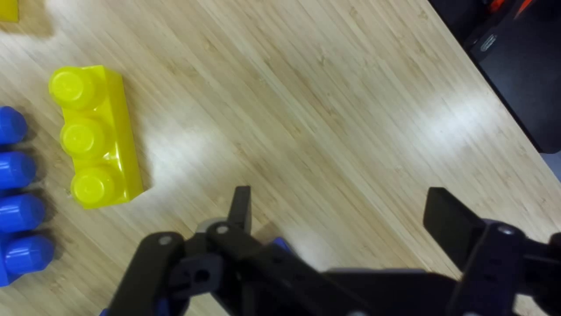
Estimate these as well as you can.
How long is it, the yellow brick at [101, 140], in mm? 92 millimetres
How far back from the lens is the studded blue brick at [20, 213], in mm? 223 millimetres
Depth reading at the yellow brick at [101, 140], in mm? 211 millimetres
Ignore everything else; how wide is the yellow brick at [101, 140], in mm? 52 millimetres
